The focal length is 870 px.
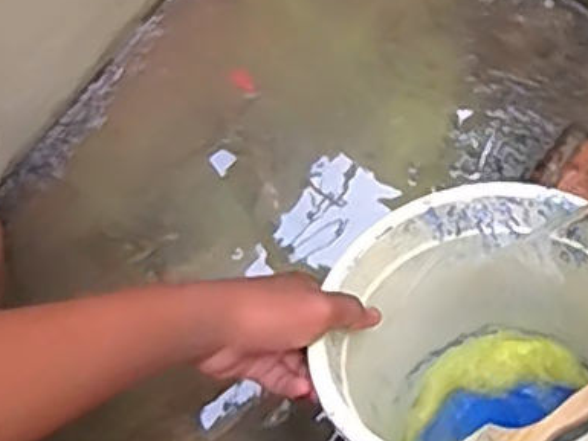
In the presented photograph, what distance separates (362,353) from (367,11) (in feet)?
1.178

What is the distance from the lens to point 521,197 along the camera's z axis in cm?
62.7

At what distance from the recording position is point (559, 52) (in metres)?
0.829

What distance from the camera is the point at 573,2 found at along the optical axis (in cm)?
83.9

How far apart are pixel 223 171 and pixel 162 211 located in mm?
68

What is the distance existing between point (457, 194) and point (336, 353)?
14.6 cm

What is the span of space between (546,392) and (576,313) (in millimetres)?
70

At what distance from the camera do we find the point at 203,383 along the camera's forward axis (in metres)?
0.787

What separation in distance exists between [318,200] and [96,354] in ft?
1.233

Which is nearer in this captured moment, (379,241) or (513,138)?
(379,241)

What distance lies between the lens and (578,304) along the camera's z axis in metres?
0.722

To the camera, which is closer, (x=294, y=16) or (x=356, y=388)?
(x=356, y=388)

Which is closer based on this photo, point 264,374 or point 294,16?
point 264,374

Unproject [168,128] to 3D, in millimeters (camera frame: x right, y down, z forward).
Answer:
(-118, -88, 836)

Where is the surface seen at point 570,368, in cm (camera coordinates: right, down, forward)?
(23.1, 12.3, 72.4)

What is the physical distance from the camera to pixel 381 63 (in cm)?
83.9

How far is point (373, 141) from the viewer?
827 millimetres

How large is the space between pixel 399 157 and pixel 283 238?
13.4 cm

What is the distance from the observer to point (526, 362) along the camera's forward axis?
0.735 m

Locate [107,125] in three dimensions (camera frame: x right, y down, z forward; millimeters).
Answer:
(-175, -91, 839)

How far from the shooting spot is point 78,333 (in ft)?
1.524
